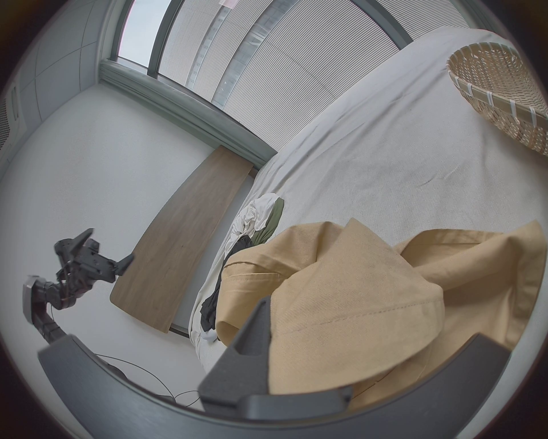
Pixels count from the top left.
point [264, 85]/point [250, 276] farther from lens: point [264, 85]
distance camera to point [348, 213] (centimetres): 25.3
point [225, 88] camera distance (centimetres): 97.2
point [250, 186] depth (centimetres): 138.9
